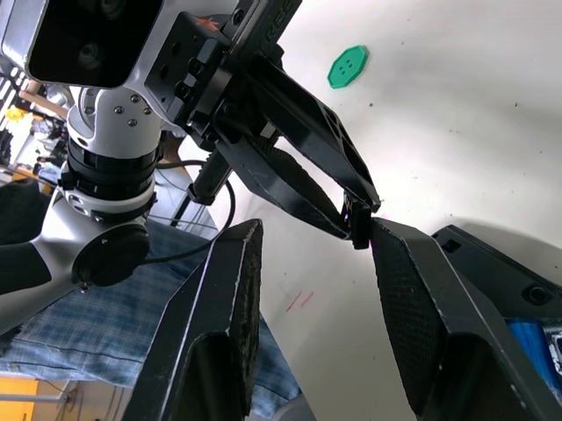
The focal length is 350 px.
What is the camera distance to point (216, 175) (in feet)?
0.535

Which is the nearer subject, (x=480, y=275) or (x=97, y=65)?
(x=97, y=65)

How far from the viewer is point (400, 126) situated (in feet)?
0.855

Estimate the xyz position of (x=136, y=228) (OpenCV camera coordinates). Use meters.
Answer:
(-0.116, 0.016, 0.281)

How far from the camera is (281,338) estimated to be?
0.907 ft

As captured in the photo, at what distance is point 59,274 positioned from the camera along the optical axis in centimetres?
26.9

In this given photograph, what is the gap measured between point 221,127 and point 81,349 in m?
0.616

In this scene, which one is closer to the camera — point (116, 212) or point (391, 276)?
point (391, 276)

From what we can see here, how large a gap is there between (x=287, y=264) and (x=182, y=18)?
220 mm

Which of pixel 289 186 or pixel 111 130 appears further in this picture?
pixel 111 130

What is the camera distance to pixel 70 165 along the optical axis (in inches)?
9.29

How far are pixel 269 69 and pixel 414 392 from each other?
0.364ft

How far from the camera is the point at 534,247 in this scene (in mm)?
167

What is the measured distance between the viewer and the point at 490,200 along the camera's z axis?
191 millimetres

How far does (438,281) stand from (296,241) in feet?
0.806

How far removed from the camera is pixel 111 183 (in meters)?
0.240

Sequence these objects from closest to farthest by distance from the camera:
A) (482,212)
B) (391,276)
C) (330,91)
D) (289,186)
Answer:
(391,276) → (289,186) → (482,212) → (330,91)

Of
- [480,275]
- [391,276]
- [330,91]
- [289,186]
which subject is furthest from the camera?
[330,91]

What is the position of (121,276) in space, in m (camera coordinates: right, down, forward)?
(-0.135, 0.058, 0.295)

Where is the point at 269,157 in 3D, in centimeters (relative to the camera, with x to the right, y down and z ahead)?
(-0.3, -1.8, 11.9)

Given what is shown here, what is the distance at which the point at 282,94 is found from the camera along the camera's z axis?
0.123 metres

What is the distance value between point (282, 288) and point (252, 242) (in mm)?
226

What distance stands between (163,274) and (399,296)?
708mm
